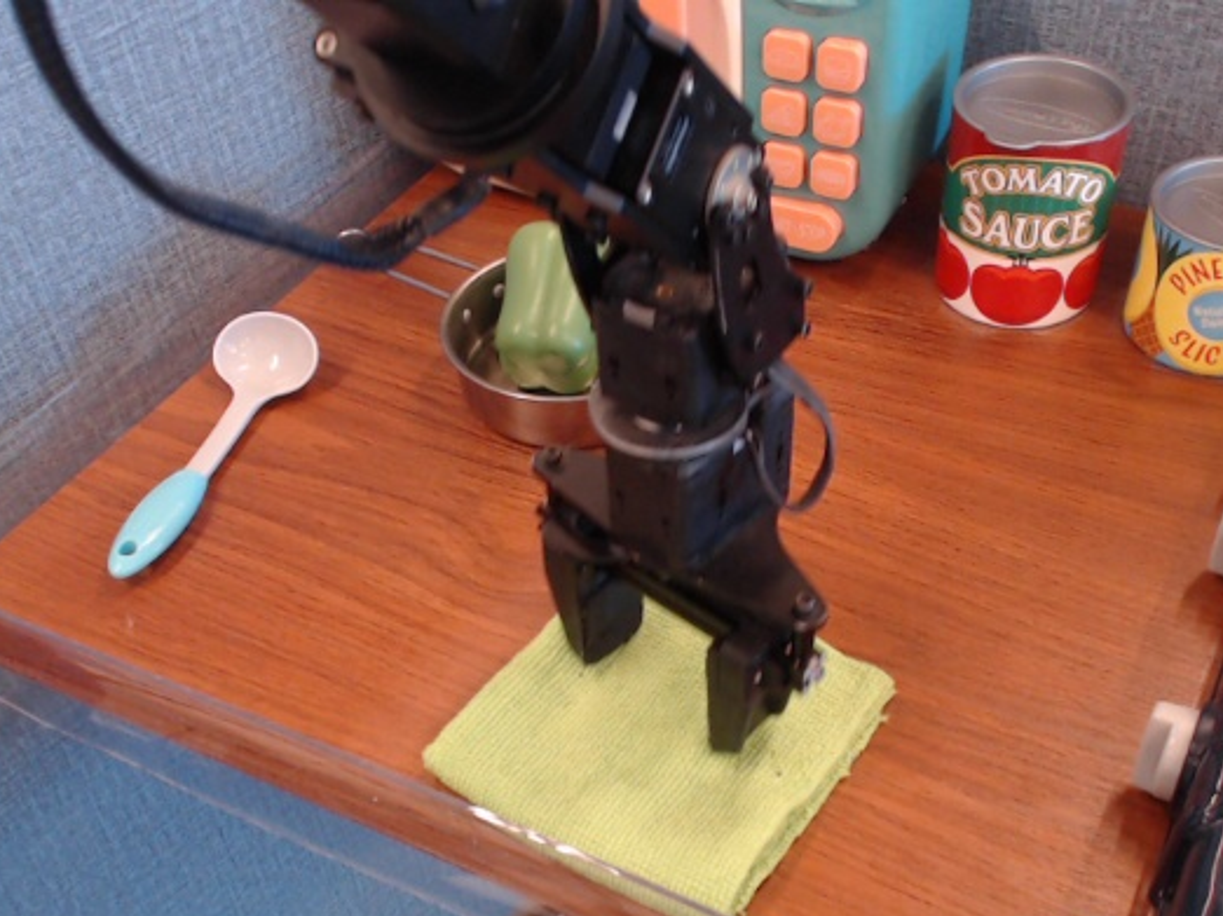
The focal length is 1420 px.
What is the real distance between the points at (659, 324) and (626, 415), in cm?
3.1
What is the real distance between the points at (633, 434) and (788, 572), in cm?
5.9
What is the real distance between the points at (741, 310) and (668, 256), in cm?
2.9
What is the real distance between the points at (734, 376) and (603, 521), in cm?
6.9
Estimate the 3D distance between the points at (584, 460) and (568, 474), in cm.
0.7
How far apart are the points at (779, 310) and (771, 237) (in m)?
0.02
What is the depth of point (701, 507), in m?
0.37
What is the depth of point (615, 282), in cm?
33.3
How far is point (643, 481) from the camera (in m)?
0.36
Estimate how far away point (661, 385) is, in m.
0.34
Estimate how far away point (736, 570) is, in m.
0.38
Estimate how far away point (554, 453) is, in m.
0.41
